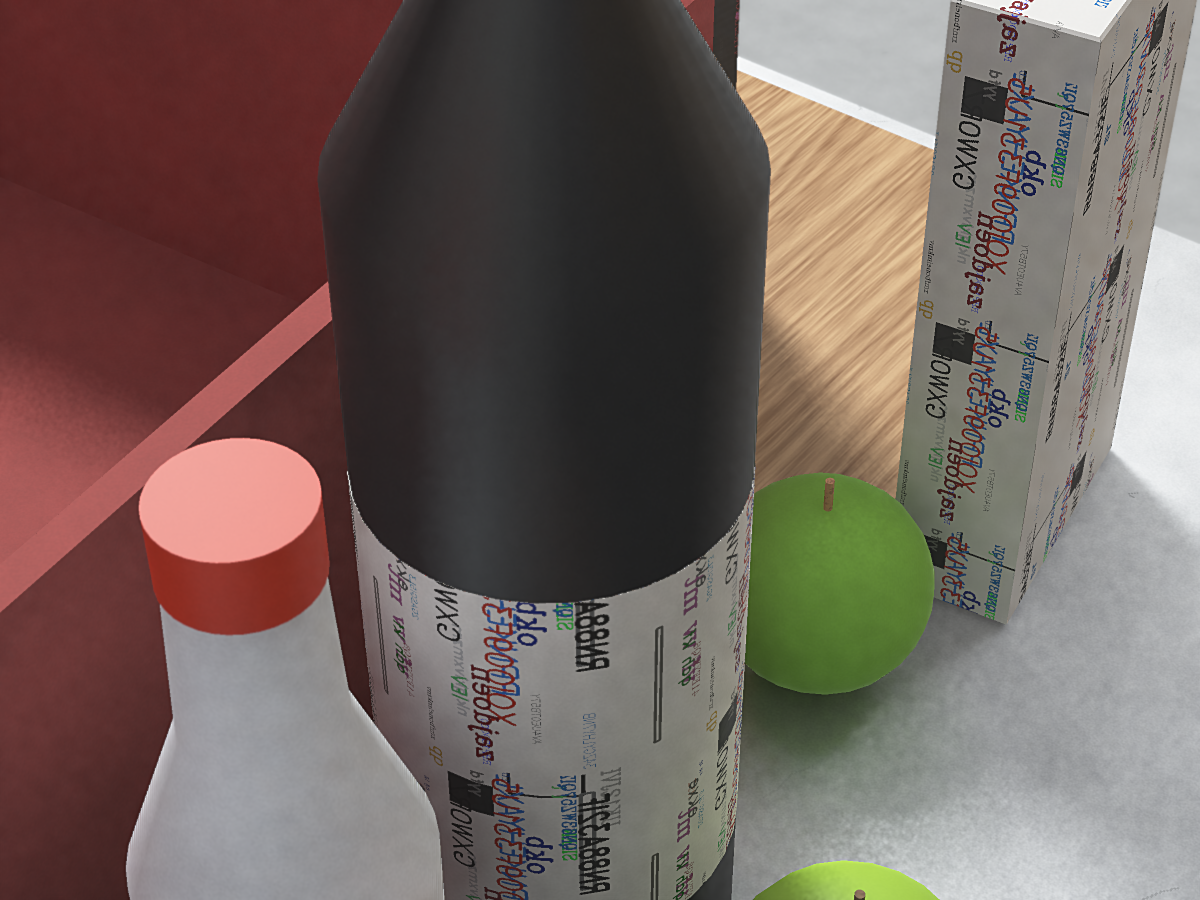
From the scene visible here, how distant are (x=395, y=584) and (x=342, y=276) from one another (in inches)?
2.99

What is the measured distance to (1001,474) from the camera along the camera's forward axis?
649 millimetres

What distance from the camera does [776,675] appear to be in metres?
0.644

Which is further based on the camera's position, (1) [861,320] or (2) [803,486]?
(1) [861,320]

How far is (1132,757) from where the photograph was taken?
2.125 feet

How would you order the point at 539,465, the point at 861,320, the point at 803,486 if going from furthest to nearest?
the point at 861,320
the point at 803,486
the point at 539,465

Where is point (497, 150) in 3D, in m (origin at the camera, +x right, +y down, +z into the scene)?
(-0.018, -0.053, 0.418)

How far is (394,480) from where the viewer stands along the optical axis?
47.0cm

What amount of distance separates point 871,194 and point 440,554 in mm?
404

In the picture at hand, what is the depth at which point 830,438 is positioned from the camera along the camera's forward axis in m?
0.745

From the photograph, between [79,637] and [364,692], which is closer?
[79,637]

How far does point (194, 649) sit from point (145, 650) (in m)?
0.113

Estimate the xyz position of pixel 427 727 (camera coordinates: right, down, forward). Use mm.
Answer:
(-38, 61, 517)

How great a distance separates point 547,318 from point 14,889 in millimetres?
176

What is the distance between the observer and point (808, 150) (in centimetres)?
86.2

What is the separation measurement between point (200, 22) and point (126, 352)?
113 millimetres

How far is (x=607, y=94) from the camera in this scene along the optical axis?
41.8 cm

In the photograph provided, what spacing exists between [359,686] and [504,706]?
0.106m

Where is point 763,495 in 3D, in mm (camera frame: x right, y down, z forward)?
(45, 13, 649)

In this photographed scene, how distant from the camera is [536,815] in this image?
20.56 inches

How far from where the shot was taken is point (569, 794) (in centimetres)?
51.7

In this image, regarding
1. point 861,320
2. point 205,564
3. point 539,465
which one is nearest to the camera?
point 205,564
